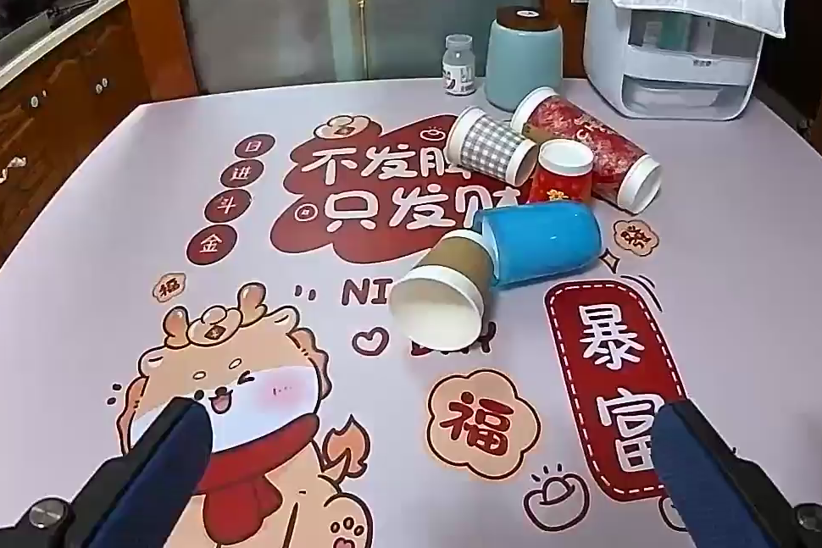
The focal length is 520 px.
<question>If the long red cup at (628, 176) were slid sideways to the farther side edge of the photo, which edge would it reach, right or left?
1) left
2) right</question>
<answer>1</answer>
<question>To slide the long red cup at (628, 176) to the horizontal centre of the photo, which way should it move, left or right?
1) left
2) right</question>
<answer>1</answer>
